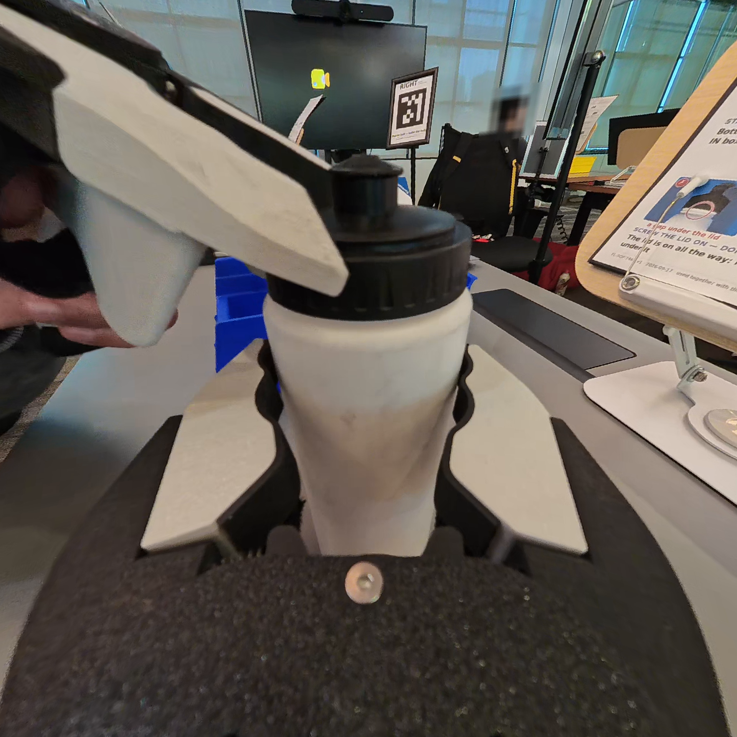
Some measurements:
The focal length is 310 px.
[request] Let me know the depth of the surface at 727,229.
[reply] 220 millimeters
[request] How much depth separates the surface at 584,369 from the surface at 459,22?
[reply] 3838 millimeters
[request] Tell me the distance from the camera to the surface at 176,594.
[reply] 48 millimeters
[request] What is the true 3D distance from the surface at 195,233 to the surface at 727,229?
[reply] 337 millimeters
[request] If I'm looking through this camera, how far away is the surface at 195,233?
[reply] 62 millimeters
[request] Where along the depth axis is the surface at 562,400, counting from the camera?
[reply] 333 millimeters
[request] Find the distance between the surface at 564,526 and the camera.
[reply] 61 millimeters
[request] If you stretched a string from the surface at 176,594 straight to the surface at 459,22, how long would it be?
[reply] 6455 millimeters
